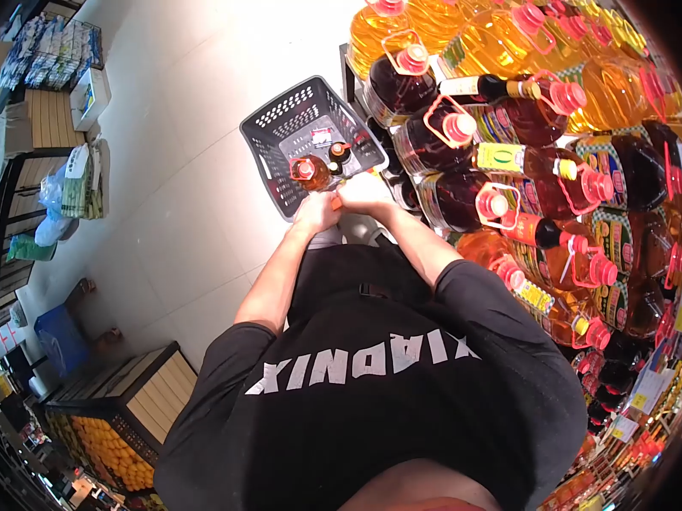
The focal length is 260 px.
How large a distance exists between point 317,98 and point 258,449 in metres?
1.17

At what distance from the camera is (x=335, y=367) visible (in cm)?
24.6

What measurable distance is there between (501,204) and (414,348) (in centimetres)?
33.1

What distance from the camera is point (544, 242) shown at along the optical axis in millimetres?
417

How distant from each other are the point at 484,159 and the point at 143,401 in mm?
1792

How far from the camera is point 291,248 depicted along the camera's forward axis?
48.9 centimetres

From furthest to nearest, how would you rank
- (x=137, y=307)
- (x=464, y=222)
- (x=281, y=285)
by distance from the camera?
(x=137, y=307), (x=464, y=222), (x=281, y=285)

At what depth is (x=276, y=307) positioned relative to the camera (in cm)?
40.6

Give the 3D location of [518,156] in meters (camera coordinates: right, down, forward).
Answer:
(0.333, -0.185, 0.376)

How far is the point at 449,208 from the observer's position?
559 millimetres

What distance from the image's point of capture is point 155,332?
1.61 m

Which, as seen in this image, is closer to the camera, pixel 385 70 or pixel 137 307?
pixel 385 70

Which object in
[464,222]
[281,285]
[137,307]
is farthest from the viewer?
[137,307]

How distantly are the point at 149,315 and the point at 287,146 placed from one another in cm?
165.2

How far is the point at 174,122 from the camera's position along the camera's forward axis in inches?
48.48

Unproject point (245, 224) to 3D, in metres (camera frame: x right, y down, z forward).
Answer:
(-0.536, -0.176, 1.396)

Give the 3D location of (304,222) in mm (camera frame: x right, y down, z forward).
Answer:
(-77, -70, 547)

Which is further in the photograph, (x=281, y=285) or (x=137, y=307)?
(x=137, y=307)

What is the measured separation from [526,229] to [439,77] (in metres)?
0.44

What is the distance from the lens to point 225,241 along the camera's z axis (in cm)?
144.1

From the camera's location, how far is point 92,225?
143.5cm

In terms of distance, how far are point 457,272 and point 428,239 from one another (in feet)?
0.28
